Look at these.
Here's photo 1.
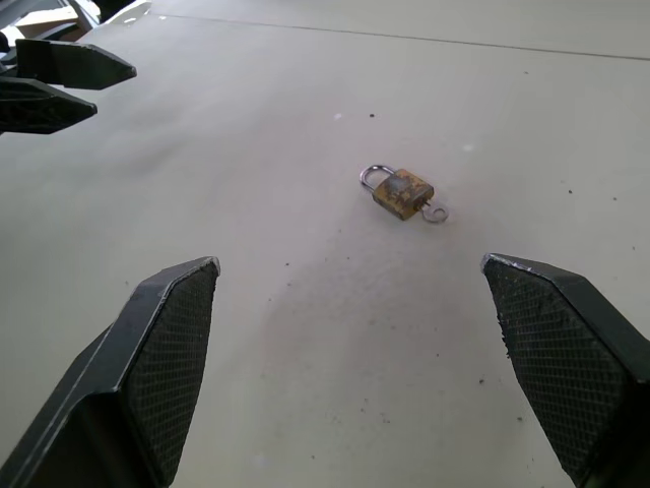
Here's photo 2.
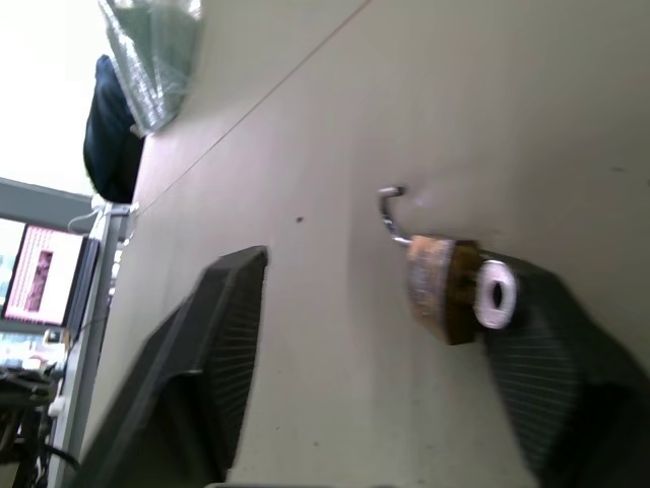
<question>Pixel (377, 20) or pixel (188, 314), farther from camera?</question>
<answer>Pixel (377, 20) is deeper.</answer>
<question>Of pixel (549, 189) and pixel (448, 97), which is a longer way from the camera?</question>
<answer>I'd go with pixel (448, 97).</answer>
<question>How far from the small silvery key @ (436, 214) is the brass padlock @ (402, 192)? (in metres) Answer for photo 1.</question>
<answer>Estimated: 0.020 m.</answer>
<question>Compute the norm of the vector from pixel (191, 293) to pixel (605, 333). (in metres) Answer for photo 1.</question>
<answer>Looks like 0.073 m.</answer>
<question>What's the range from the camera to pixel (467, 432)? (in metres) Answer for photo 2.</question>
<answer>Roughly 0.090 m.</answer>
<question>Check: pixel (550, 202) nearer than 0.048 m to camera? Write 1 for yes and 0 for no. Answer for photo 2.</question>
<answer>0</answer>
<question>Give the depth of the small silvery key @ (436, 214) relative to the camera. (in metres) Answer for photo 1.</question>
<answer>It's about 0.204 m away.</answer>
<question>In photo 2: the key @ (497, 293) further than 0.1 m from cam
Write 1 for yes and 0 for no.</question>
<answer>0</answer>
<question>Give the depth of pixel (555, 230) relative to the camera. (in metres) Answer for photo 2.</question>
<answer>Close to 0.085 m.</answer>
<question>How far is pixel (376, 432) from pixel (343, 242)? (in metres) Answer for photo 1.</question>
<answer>It comes to 0.097 m.</answer>
